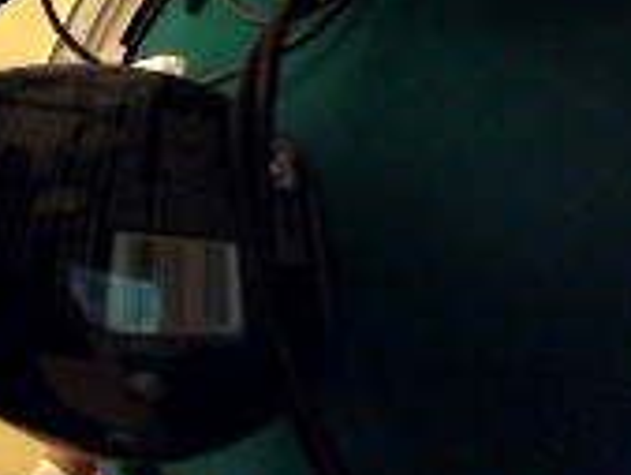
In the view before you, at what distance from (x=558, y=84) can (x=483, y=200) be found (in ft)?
0.153

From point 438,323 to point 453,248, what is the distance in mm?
24

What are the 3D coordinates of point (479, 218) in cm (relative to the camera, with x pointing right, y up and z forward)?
(5.0, 0.5, 8.5)

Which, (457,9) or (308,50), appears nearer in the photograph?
(457,9)

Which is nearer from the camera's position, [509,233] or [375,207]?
[509,233]

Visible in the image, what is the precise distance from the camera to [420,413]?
8.9 centimetres

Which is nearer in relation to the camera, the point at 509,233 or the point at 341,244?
the point at 509,233

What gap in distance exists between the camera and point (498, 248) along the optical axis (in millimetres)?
80

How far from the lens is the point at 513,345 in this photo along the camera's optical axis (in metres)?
0.072

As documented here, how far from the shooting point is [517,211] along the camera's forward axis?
0.253 feet

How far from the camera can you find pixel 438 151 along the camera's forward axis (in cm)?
9.8

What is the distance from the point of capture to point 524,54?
75 mm

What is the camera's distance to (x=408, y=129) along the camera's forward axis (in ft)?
0.351

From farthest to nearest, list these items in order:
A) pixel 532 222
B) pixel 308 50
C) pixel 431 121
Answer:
1. pixel 308 50
2. pixel 431 121
3. pixel 532 222

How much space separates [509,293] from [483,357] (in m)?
0.020

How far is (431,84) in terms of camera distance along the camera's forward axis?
10.1cm

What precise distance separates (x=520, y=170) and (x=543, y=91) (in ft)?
0.092

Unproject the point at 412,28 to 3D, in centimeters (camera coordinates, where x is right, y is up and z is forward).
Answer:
(4.4, 9.0, 10.8)

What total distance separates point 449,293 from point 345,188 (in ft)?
0.196

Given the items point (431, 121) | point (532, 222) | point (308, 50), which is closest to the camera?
point (532, 222)

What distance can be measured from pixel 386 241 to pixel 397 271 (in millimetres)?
12

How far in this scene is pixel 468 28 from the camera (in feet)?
0.294

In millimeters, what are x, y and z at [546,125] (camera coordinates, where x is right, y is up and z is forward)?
(71, 32, 71)
